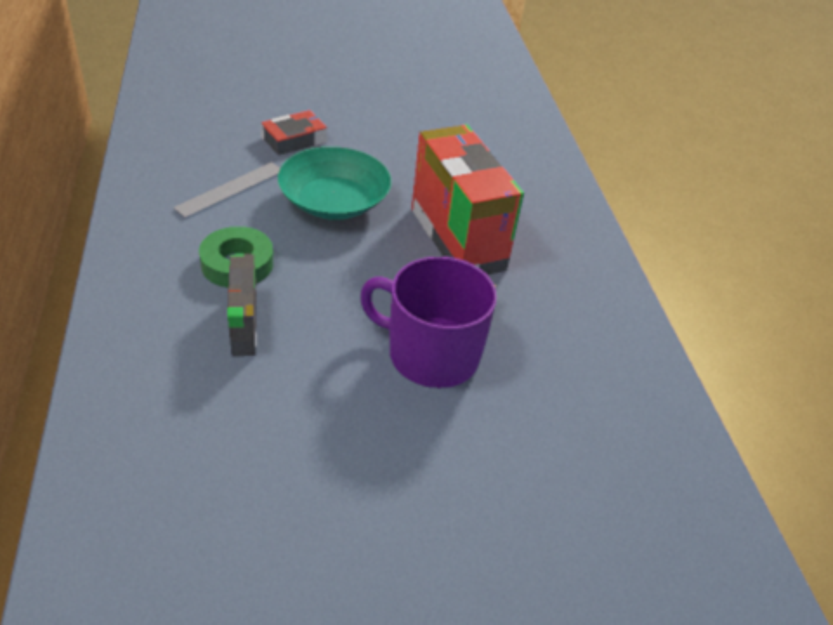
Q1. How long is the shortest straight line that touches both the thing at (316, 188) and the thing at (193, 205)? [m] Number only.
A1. 0.029

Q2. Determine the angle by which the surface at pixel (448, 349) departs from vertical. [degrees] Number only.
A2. 1

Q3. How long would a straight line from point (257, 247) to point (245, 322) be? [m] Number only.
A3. 0.121

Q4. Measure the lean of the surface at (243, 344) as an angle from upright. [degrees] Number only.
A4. 0

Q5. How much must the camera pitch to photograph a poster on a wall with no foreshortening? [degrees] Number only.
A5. 44

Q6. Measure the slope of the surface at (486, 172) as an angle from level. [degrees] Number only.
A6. 0

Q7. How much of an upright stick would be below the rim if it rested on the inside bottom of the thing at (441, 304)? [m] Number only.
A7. 0.067

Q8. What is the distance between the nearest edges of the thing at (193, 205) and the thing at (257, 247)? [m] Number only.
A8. 0.052

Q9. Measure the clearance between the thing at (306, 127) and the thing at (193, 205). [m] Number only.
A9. 0.019

